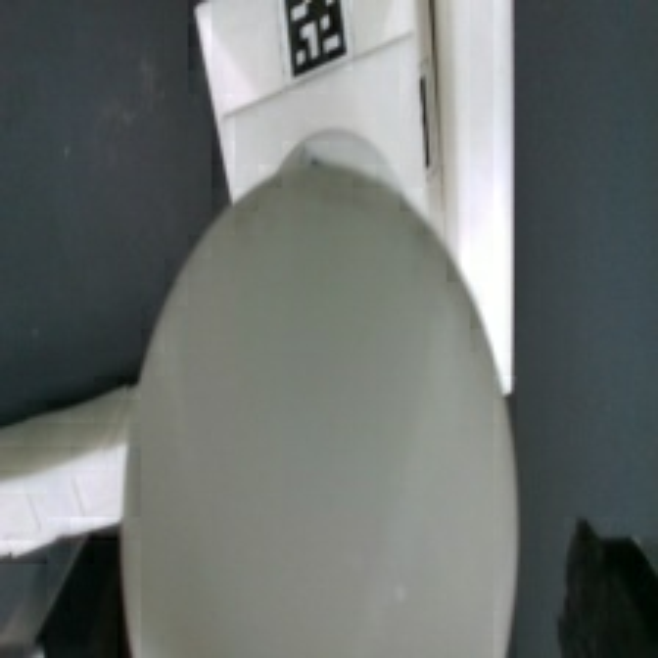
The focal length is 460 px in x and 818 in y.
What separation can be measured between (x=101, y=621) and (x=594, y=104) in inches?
8.13

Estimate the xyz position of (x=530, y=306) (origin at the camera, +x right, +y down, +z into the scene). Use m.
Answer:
(0.092, -0.004, 0.219)

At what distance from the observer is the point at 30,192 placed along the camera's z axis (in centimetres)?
19.8

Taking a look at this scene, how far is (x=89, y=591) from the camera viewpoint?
0.073 meters

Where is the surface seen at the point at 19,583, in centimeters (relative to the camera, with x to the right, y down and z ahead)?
(-17.1, 7.9, 25.1)

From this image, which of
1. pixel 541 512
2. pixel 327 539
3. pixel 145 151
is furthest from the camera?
pixel 541 512

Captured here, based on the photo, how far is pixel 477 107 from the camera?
0.165m

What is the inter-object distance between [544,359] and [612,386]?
0.122 feet

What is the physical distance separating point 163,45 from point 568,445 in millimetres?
219

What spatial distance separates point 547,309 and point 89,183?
20.8 cm

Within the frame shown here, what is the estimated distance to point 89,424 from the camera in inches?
8.30

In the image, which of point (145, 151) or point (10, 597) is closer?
point (145, 151)

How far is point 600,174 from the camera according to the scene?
0.204 metres

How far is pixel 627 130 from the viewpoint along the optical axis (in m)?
0.199

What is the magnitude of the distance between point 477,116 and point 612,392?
0.126 metres

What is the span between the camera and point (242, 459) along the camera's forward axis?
6.9 centimetres

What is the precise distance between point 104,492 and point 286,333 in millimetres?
157

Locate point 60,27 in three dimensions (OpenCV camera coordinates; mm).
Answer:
(-107, -65, 182)

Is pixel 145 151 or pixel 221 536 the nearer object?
pixel 221 536

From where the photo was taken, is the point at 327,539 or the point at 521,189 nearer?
the point at 327,539

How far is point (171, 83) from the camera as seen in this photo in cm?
18.9

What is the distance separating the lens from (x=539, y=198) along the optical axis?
205mm

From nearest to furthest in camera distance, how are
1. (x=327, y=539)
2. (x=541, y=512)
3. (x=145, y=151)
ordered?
(x=327, y=539)
(x=145, y=151)
(x=541, y=512)
